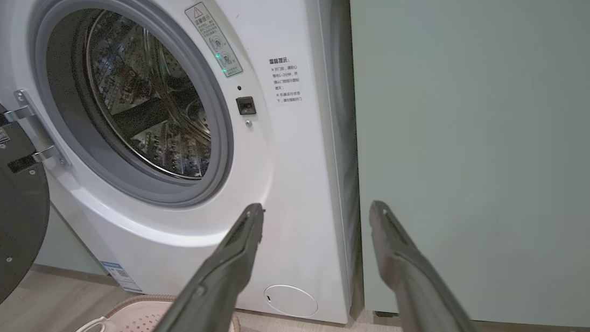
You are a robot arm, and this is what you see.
<question>how far is it pixel (294, 199) to pixel (323, 83)
Report lengths in centimetres. Tell me briefly.</question>
<answer>17.0 cm or so.</answer>
<question>how far is it pixel (464, 21) to pixel (65, 291)
Report lengths in centimetres. Tell me briefly.</question>
<answer>115.4 cm or so.</answer>
<question>how far is it pixel (569, 311) to pixel (99, 298)
Report lengths in centimetres. Tell me briefly.</question>
<answer>107.6 cm or so.</answer>
<question>Compared to pixel (323, 83), how much farther from the lens is pixel (569, 311)? Report lengths in centimetres. Tell me briefly.</question>
<answer>Pixel (569, 311) is 7.6 cm farther back.</answer>
